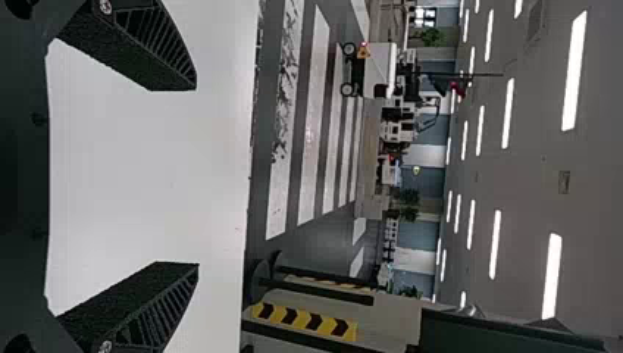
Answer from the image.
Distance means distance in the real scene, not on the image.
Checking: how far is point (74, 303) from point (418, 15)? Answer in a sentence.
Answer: I'd say 14.73 m.
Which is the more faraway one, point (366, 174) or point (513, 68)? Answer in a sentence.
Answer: Point (366, 174) is further away.
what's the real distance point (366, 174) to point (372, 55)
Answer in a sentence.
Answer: I'd say 3.34 m.
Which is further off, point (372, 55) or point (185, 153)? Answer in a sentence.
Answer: I think point (372, 55).
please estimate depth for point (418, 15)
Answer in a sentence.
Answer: It's roughly 12.78 m from the lens.
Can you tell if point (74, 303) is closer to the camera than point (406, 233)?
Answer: Yes
